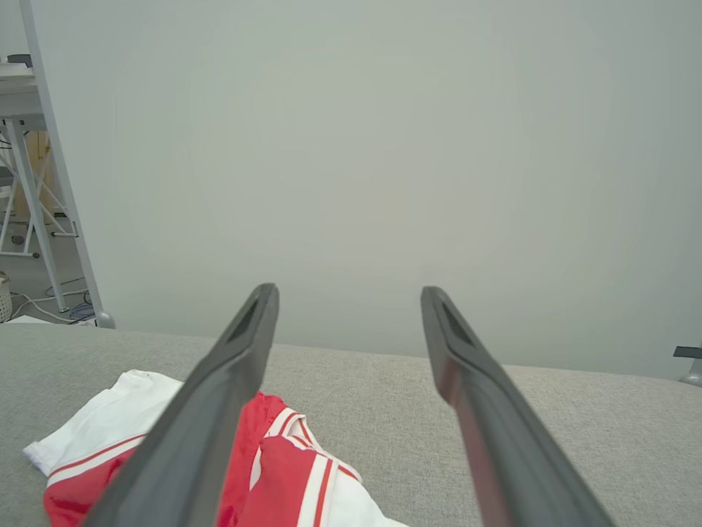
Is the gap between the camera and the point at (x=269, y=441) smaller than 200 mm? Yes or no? no
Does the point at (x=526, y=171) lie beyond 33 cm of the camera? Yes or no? yes
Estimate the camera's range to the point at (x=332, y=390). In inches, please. 14.9
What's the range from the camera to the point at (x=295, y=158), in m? 0.603
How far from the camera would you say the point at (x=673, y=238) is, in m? 0.546
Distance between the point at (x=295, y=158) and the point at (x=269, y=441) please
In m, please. 0.462
